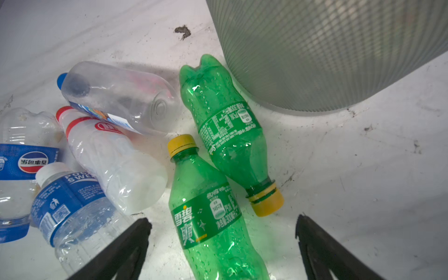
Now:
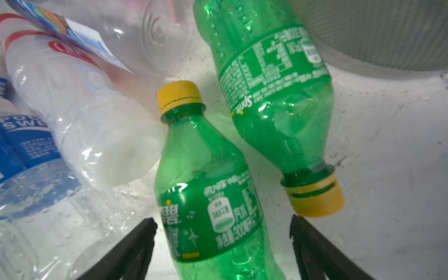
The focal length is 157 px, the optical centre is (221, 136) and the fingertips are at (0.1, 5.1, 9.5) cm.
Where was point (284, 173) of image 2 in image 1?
[245, 188]
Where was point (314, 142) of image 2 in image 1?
[258, 166]
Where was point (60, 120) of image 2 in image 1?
[105, 172]
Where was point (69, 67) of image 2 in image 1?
[107, 139]
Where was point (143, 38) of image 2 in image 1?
[151, 115]
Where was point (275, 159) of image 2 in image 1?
[238, 180]
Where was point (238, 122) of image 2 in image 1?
[212, 159]
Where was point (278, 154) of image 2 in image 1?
[239, 176]
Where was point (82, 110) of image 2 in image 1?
[118, 165]
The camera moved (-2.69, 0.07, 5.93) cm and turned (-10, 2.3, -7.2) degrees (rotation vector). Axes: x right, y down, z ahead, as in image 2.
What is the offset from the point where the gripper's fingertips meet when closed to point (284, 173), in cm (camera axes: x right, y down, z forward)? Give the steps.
Same point in image 1: (245, 188)
Lens distortion: small
Corrected for the turn = (245, 188) rotated by (10, -2.3, 7.2) degrees = (233, 161)
Shift in x = 233 − 284 = -51 px
Pixels from centre = 233 − 221 = 12 px
Depth = (focal length × move right − pixels from centre × move ahead) ÷ shift = (157 × (-2.69) − 12 × 5.93) ÷ (-51) = (-422.33 − 71.16) ÷ (-51) = -493.49 ÷ (-51) = 9.7 cm
Right of the camera ≈ 3.9 cm
Down from the camera ≈ 2.1 cm
From the fingertips = (right, down, depth) − fingertips = (3.9, 2.1, 9.7) − (0.1, 5.1, 9.5) = (3.8, -3.0, 0.2) cm
Between the fingers? no
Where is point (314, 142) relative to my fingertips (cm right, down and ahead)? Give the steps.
Same point in image 1: (258, 166)
Lens distortion: small
Corrected for the turn = (258, 166) rotated by (10, -2.3, 7.2) degrees = (249, 142)
Shift in x = 249 − 314 = -65 px
Pixels from centre = 249 − 221 = 28 px
Depth = (focal length × move right − pixels from centre × move ahead) ÷ shift = (157 × (-2.69) − 28 × 5.93) ÷ (-65) = (-422.33 − 166.04) ÷ (-65) = -588.37 ÷ (-65) = 9.1 cm
Right of the camera = (x − centre x) × depth ÷ focal length = (314 − 221) × 9.1 ÷ 157 = 5.4 cm
Down from the camera = (y − centre y) × depth ÷ focal length = (142 − 136) × 9.1 ÷ 157 = 0.3 cm
From the fingertips = (right, down, depth) − fingertips = (5.4, 0.3, 9.1) − (0.1, 5.1, 9.5) = (5.3, -4.8, -0.4) cm
Between the fingers? no
